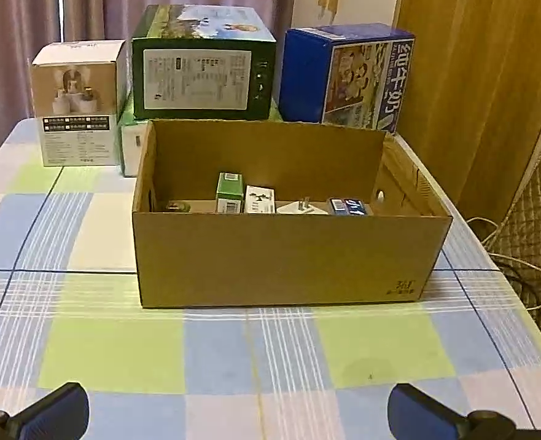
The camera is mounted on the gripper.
Looking at this photo, what's the depth of the spot at pixel (158, 286) in m? Round it.
Answer: 0.47
What's the z-distance of the spot at pixel (14, 249) from the camera in m? Round it.
Answer: 0.53
So how far away from us is the spot at pixel (293, 292) in this picture in m? Round it.
Answer: 0.50
the depth at the spot at pixel (66, 294) in m? Round it.
Answer: 0.49
Tell me the distance from the viewpoint to the spot at pixel (511, 340). Use m. Round it.
Answer: 0.51
Estimate the distance from the camera to the spot at pixel (124, 23). Use m. Round it.
Answer: 1.47
What distance separates the spot at pixel (528, 217) from the camera in m? Round it.
Answer: 1.02
Measure how far the spot at pixel (14, 249) and the spot at pixel (293, 292) are from each other. Use m. Round it.
Answer: 0.36
